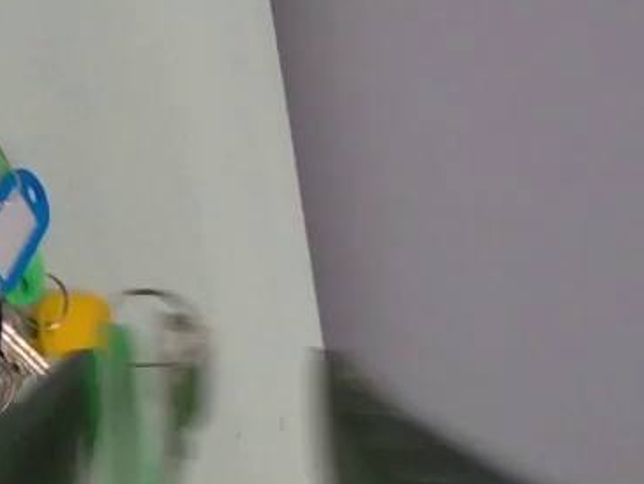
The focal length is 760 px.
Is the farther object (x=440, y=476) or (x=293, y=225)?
(x=293, y=225)

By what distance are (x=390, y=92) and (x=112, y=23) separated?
29.4cm

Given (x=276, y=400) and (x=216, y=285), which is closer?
(x=216, y=285)

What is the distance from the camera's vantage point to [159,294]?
310mm

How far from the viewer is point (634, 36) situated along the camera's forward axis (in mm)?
523

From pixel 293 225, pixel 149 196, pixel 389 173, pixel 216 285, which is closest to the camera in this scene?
pixel 149 196

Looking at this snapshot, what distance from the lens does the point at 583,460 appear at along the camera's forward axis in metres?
0.568

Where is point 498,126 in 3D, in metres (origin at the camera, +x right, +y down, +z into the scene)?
(0.119, -0.079, 0.550)

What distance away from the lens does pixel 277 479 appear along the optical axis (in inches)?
16.32

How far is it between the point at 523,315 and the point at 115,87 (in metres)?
0.365

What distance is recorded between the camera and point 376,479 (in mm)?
93

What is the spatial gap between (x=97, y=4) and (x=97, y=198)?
0.257 ft

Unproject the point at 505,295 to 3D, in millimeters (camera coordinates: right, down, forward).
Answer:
(128, 39, 564)

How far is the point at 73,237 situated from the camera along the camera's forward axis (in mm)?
254

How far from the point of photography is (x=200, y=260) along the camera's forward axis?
35.2 centimetres

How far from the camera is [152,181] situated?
0.318m

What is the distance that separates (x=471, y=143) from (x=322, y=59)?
12.4cm

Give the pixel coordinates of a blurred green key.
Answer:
(120,453)
